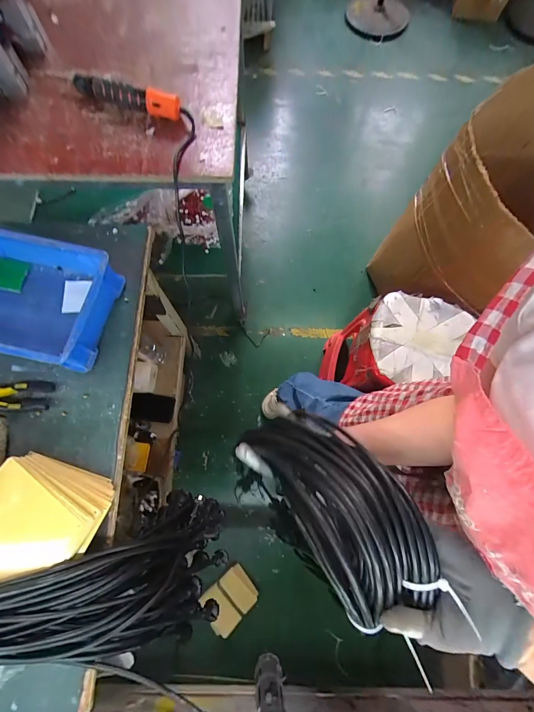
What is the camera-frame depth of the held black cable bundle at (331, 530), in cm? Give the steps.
Edge pixels: (271, 418), (425, 610)
Real size parallel to the image plane: about 32.6 cm
Apparent size = sqrt((425 - 271)^2 + (610 - 418)^2) = 246 px
Focal length: about 300 px
Depth = focal length * real size / apparent size = 300 * 32.6 / 246 = 39.8 cm
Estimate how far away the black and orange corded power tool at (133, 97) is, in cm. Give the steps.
Edge pixels: (72, 83), (181, 109)
Real size parallel to the image plane: about 22.4 cm
Apparent size = sqrt((181 - 72)^2 + (109 - 83)^2) = 112 px
Depth = focal length * real size / apparent size = 300 * 22.4 / 112 = 60.0 cm
